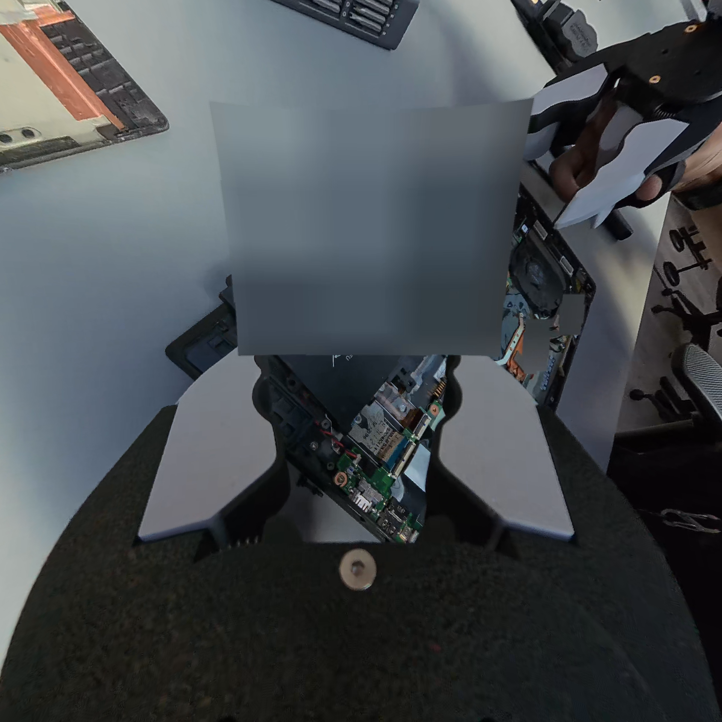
does the surface at 381,439 sit further than 30 cm away from the lens
Reply YES or NO. NO.
How far away from the viewer does the surface at 132,696 sit? The picture puts the surface at 132,696 at a depth of 3.7 cm.
In this picture, how far from the camera is the surface at 50,218? The surface at 50,218 lies at roughly 12.5 cm from the camera.
depth of the surface at 692,187 The surface at 692,187 has a depth from the camera of 28.5 cm.
Give me the depth of the surface at 206,377. The picture puts the surface at 206,377 at a depth of 9.8 cm.
